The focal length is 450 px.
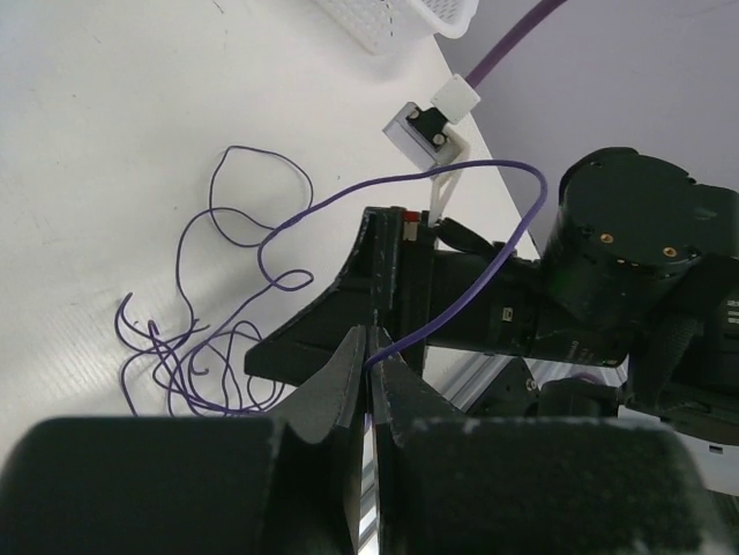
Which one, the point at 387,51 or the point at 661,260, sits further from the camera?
the point at 387,51

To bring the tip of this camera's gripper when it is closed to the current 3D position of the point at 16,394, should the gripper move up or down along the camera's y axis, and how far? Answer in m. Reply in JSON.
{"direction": "down", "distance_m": 0.049}

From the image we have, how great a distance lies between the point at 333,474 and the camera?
56 millimetres

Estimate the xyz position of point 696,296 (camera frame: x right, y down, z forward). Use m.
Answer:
(0.137, 0.005, 0.189)

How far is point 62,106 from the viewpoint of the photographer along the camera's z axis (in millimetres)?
317

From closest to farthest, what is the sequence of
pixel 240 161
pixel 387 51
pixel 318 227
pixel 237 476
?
pixel 237 476, pixel 240 161, pixel 318 227, pixel 387 51

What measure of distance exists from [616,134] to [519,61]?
162 millimetres

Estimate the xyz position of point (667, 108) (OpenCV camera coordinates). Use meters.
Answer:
(0.346, -0.206, 0.524)

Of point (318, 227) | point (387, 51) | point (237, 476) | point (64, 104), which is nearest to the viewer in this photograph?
point (237, 476)

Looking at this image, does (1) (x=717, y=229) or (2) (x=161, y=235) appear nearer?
(1) (x=717, y=229)

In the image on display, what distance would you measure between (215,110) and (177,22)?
0.264ft

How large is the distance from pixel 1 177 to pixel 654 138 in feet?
2.116

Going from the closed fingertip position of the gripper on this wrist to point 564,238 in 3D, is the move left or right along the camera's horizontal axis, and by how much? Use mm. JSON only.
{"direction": "right", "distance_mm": 82}

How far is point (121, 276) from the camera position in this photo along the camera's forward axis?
0.317 meters

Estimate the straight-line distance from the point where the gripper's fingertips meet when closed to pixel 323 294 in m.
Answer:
0.098

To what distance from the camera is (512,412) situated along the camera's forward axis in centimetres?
47.3

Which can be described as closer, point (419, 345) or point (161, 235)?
point (419, 345)

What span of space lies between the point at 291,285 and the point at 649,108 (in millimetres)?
475

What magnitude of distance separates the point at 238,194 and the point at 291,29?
0.651 feet

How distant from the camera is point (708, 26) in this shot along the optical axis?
1.547 feet

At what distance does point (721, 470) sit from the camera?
333 millimetres

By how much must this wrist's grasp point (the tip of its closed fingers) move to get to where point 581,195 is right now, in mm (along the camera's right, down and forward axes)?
(87, -53, 33)

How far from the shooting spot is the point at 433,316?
0.231m

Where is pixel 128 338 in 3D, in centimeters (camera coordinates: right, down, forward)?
(-16.9, 3.7, 31.1)

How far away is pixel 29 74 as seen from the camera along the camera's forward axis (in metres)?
0.309

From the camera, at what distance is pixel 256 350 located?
25.4cm
